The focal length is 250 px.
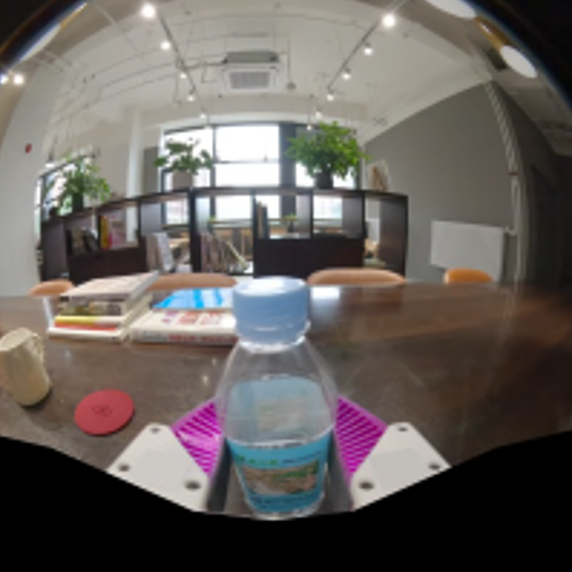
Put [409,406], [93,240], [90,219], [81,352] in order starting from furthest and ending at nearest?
[90,219]
[93,240]
[81,352]
[409,406]

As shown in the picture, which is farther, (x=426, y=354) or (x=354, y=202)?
(x=354, y=202)

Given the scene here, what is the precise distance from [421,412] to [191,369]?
31.3 cm

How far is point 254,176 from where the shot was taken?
5637 mm

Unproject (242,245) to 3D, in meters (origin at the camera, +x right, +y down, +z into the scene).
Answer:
(-0.920, -0.871, 5.311)

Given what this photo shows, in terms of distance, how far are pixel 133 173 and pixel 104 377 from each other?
6010mm

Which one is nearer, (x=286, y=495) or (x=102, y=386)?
(x=286, y=495)

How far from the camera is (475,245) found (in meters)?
2.537

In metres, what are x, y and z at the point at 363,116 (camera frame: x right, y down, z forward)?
(1.976, -4.208, 4.949)

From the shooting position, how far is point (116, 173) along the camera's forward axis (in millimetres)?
4276

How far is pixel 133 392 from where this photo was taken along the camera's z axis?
0.263 meters

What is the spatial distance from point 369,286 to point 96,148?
261.92 inches

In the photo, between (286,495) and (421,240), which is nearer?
(286,495)

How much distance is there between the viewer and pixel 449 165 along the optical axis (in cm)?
278.9

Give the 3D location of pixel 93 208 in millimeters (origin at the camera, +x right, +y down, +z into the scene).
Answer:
(-1351, -566, 1318)

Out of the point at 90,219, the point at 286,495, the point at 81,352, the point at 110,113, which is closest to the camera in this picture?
the point at 286,495

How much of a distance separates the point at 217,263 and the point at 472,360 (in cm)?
156.0

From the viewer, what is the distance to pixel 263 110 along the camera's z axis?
187.50 inches

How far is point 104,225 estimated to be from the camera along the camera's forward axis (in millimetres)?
1397

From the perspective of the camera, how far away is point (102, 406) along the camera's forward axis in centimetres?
21.7

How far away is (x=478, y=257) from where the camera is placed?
251.2cm

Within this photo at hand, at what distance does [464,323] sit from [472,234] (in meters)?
3.039

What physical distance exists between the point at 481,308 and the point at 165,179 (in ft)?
21.121
